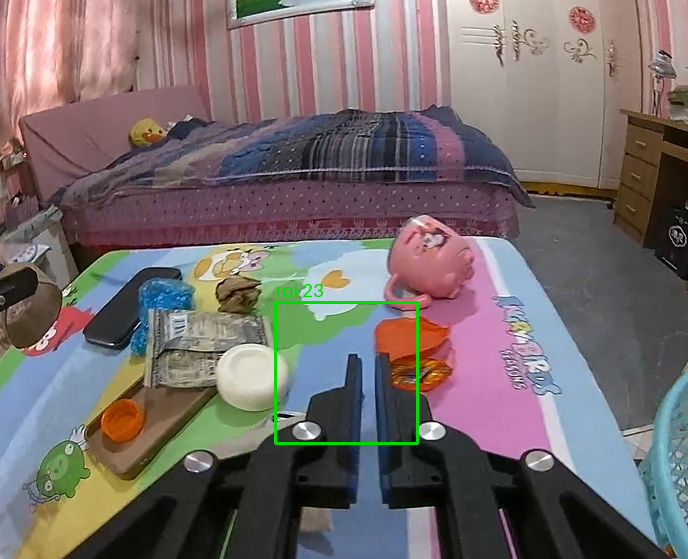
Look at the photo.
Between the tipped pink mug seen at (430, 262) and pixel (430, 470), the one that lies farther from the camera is the tipped pink mug seen at (430, 262).
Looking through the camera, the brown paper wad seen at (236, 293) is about 349 millimetres away.
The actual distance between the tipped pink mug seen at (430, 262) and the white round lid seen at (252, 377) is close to 199 millimetres.
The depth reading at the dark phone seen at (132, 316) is 362 millimetres.
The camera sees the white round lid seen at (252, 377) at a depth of 263 millimetres.
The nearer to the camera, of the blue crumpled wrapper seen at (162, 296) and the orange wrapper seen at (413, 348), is the orange wrapper.
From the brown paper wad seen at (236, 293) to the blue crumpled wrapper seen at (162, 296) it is 82 millimetres.
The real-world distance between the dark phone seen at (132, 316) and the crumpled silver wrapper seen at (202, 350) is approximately 149 millimetres.
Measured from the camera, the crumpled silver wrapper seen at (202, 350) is 288 millimetres away.
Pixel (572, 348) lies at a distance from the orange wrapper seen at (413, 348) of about 163 millimetres.
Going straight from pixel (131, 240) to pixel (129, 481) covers 1431 millimetres.
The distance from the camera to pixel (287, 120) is 2348 millimetres.
